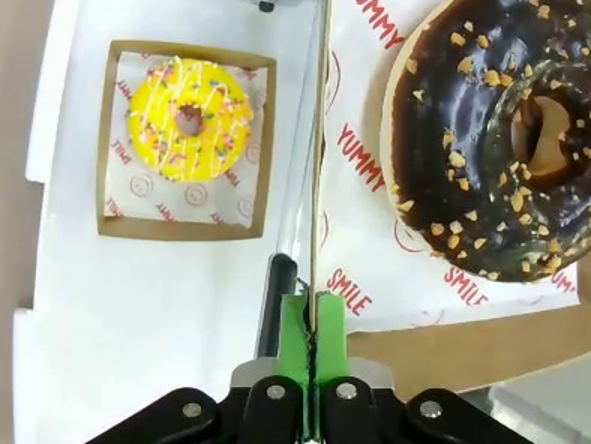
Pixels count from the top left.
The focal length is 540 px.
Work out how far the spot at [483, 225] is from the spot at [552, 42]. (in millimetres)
55
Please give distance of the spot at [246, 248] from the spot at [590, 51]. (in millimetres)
350
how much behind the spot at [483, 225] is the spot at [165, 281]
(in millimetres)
286
